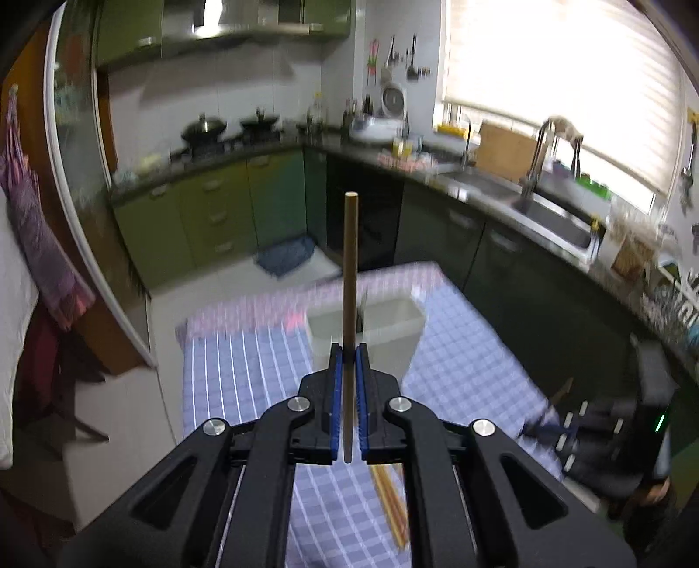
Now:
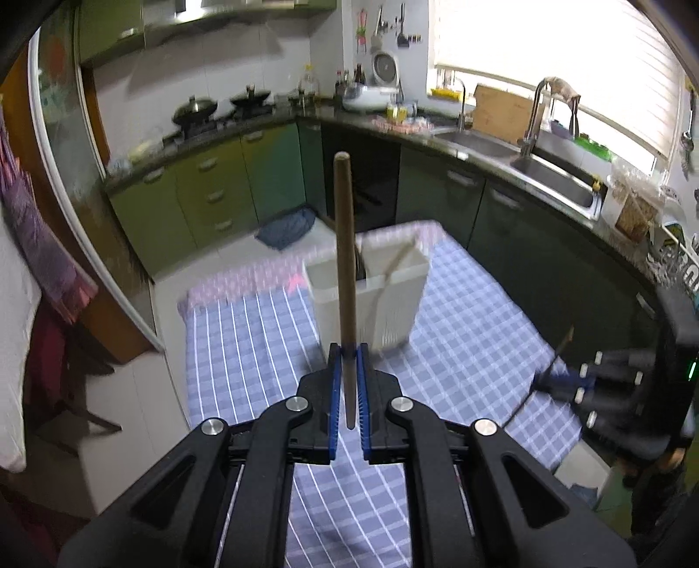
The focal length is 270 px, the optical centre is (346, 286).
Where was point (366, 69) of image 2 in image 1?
[375, 101]
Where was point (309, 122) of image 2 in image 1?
[315, 151]
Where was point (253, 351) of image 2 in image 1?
[250, 386]
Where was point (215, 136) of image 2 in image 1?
[222, 157]
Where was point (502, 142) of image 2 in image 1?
[504, 181]
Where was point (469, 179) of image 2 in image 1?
[469, 219]
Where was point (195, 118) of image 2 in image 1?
[204, 136]
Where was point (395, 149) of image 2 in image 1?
[398, 187]
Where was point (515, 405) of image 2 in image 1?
hidden
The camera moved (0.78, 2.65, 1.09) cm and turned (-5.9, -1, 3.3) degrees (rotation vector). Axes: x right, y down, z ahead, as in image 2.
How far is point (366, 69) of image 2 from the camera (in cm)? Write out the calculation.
In image 1: (375, 101)
Lens distortion: too large to triangulate
Depth by eye ≈ 140.6 cm
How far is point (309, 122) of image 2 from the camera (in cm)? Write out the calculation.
In image 1: (315, 151)
Lens distortion: too large to triangulate
Depth by eye ≈ 139.7 cm
